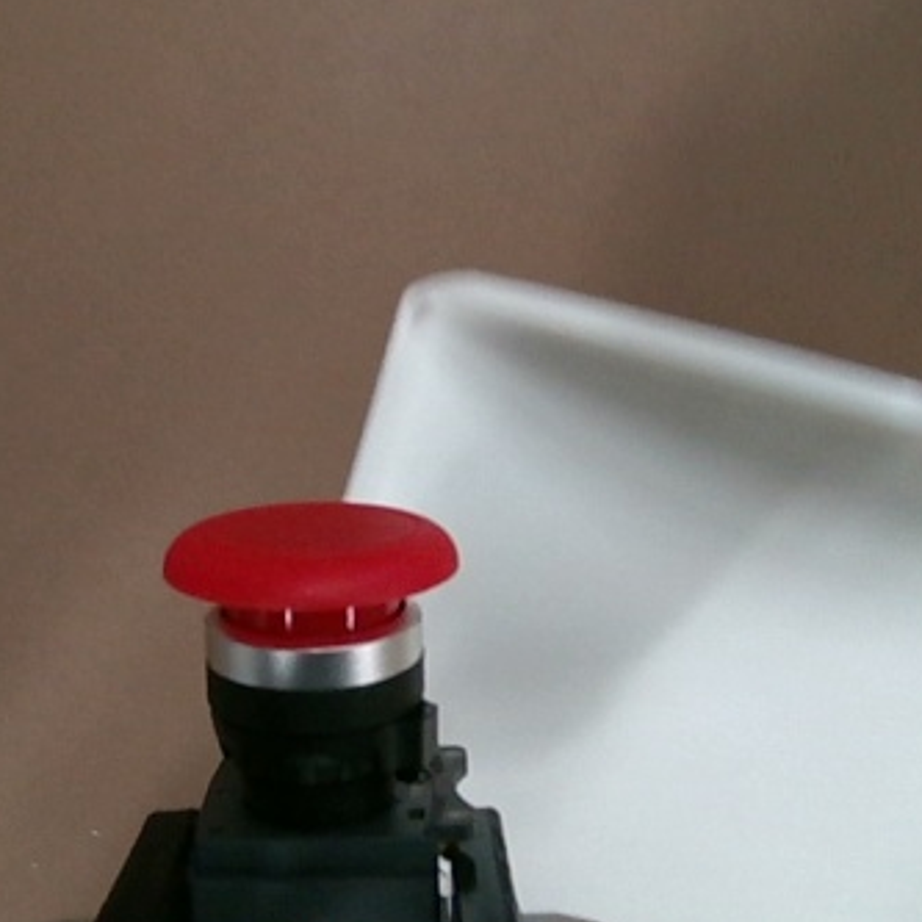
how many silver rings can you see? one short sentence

There is one silver ring.

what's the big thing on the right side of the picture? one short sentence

It's a white tray with a raised rim.

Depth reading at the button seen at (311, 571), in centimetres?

Approx. 13.3 cm.

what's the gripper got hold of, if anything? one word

Button

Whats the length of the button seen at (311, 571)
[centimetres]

Approx. 3.7 cm.

